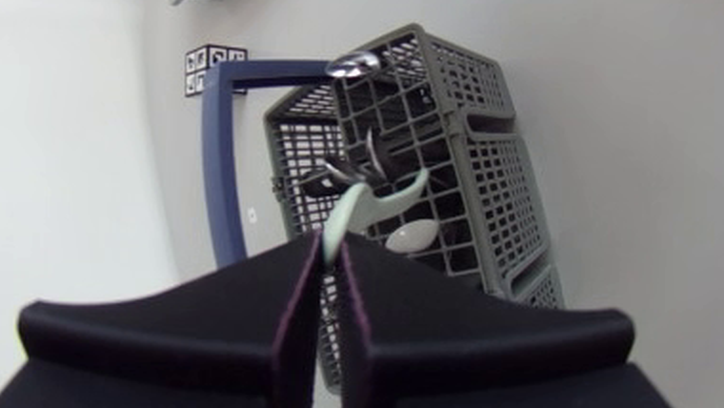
Q1. How far does the camera sit from the point at (429,241), in cm? Answer in a sentence.
A1. It's 21.3 centimeters away.

Q2. How much farther than the point at (406,16) is the point at (271,6) from the camera, in cm? Answer in a sentence.
A2. Depth difference is 11.8 centimeters.

Q3. Which is nearest the camera out of the point at (208,163) and the point at (635,206)? Answer in a sentence.
A3. The point at (208,163) is nearer.

Q4. What's the depth of the point at (603,161) in this frame, in cm? Tell me briefly.
A4. 27.0 centimeters from the camera.

Q5. depth from camera for the point at (77,31)
I need it in cm. Answer in a sentence.
A5. The depth is 66.8 centimeters.

